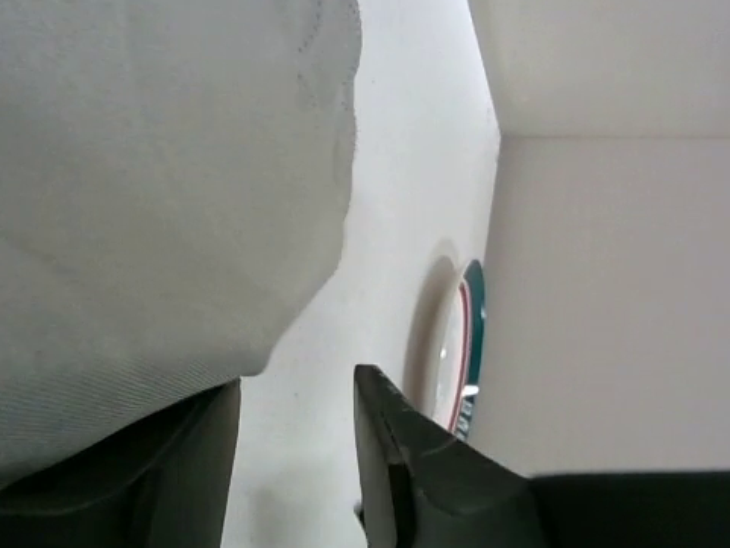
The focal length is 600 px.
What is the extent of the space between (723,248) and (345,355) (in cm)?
55.7

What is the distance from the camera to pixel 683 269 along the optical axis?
2.245 feet

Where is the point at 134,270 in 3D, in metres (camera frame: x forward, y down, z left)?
(0.129, -0.001, 0.051)

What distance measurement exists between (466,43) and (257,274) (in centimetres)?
38.8

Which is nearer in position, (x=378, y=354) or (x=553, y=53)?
(x=378, y=354)

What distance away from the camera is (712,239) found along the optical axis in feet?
2.230

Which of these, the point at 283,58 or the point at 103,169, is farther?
the point at 283,58

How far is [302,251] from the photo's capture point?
232mm

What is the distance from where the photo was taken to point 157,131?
0.141m

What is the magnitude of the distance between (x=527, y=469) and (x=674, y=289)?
0.865 ft

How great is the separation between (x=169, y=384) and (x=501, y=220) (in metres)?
0.682

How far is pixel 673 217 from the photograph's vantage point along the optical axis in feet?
2.291

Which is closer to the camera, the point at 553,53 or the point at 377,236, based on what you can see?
the point at 377,236

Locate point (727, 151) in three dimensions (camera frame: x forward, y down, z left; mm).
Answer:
(692, -136, -403)

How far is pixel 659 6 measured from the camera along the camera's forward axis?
1.662 ft

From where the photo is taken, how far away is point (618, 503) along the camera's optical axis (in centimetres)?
3.3

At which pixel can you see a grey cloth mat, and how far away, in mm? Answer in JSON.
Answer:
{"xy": [67, 166], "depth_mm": 114}

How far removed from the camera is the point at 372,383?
12.5 centimetres
